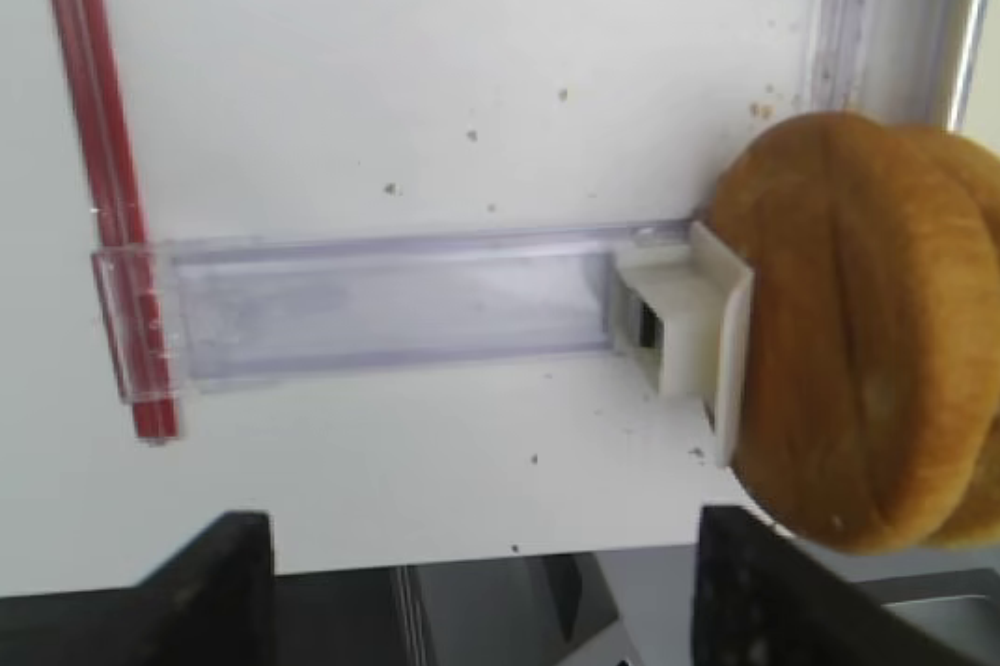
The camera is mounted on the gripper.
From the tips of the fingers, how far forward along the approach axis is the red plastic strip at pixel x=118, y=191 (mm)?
Around 108 millimetres to go.
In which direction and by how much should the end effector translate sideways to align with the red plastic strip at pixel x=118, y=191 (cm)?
8.2 centimetres left or so.
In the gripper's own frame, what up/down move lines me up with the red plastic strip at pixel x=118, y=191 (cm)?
Move 3.0 centimetres up.
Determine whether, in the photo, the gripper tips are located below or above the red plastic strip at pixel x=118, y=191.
The gripper tips appear below the red plastic strip at pixel x=118, y=191 in the photo.
